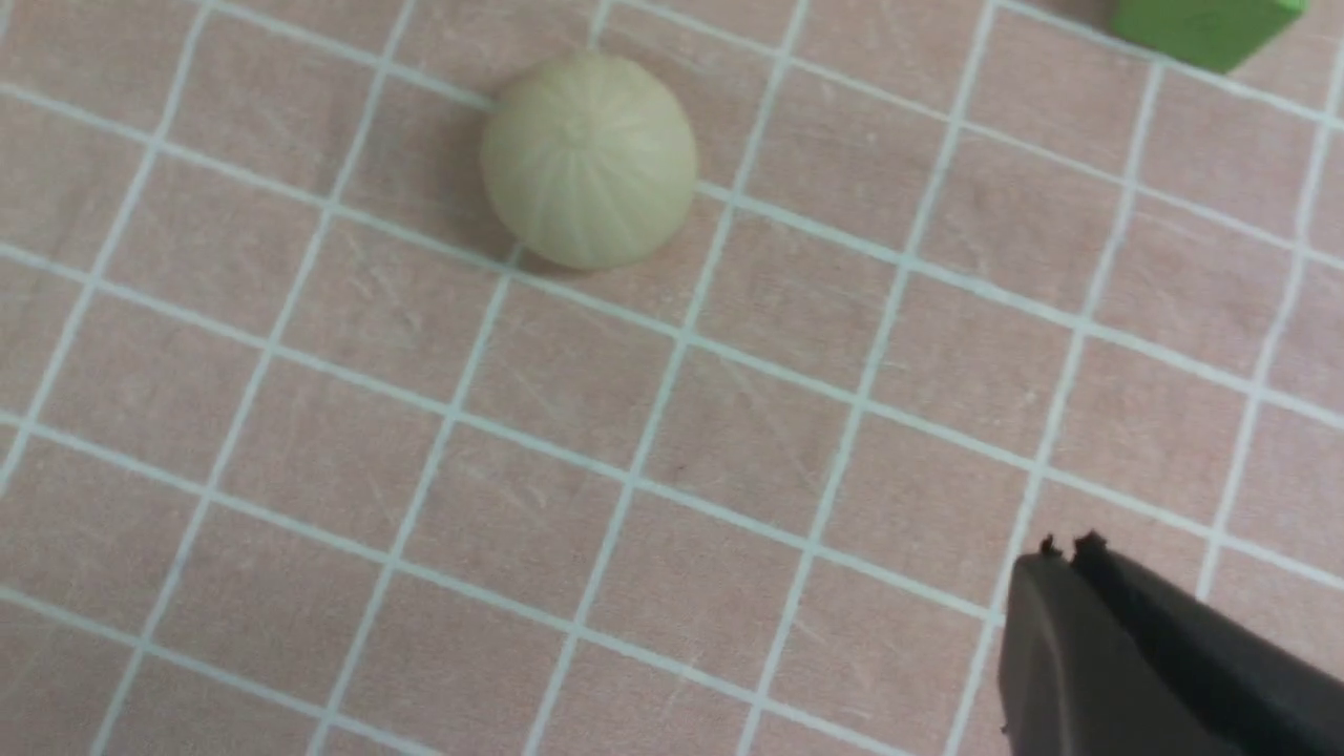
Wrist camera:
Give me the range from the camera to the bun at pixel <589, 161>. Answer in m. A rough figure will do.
0.22 m
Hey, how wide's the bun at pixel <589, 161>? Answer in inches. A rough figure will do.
2 in
